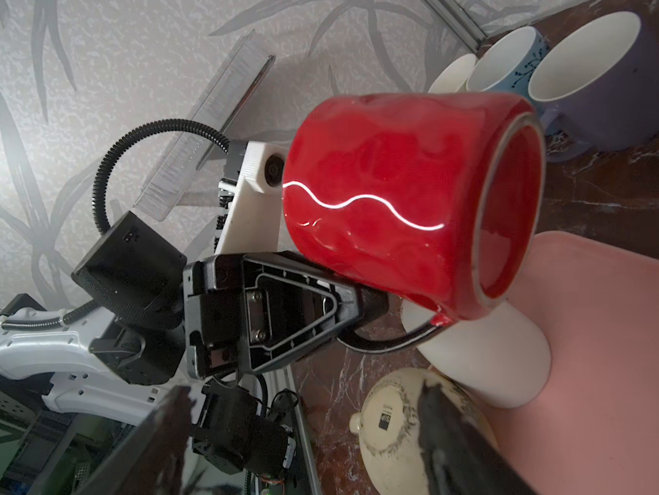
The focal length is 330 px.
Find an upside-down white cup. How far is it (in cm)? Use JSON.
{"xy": [494, 357], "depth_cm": 25.4}
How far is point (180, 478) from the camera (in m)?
0.089
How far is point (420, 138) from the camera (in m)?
0.115
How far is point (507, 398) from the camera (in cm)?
26.8
